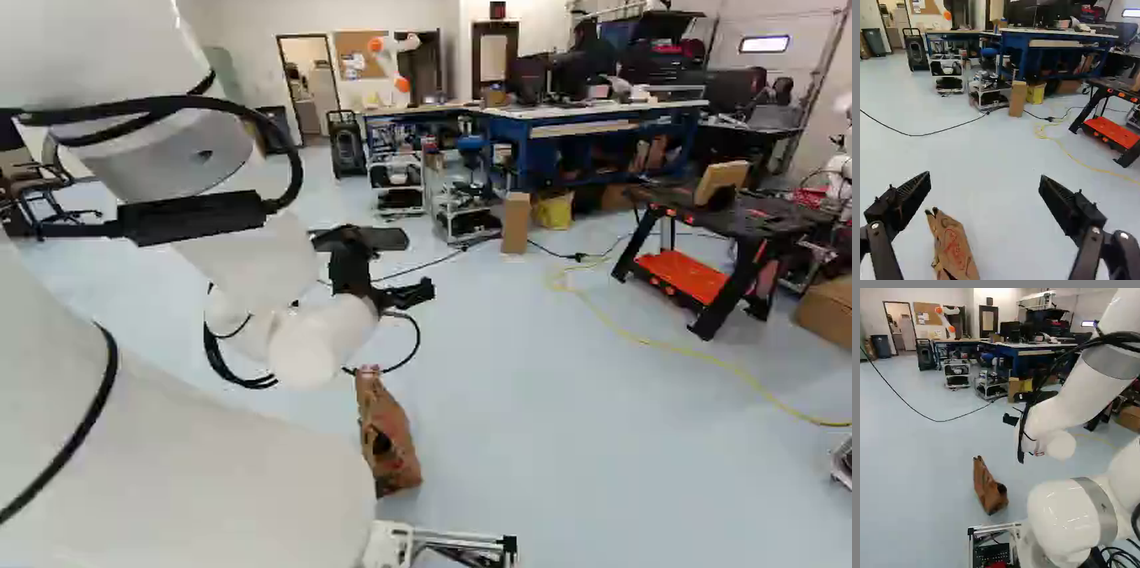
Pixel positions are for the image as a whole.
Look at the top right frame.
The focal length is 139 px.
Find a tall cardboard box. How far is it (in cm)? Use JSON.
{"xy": [1018, 98], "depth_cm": 179.9}
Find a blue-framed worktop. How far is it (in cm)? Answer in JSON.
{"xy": [1055, 36], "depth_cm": 146.7}
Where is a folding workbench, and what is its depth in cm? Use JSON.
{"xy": [1130, 94], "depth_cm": 88.5}
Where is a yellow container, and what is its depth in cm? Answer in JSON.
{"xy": [1036, 94], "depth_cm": 218.9}
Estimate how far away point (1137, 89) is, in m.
0.932
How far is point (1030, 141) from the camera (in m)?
1.551
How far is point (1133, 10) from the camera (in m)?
3.962
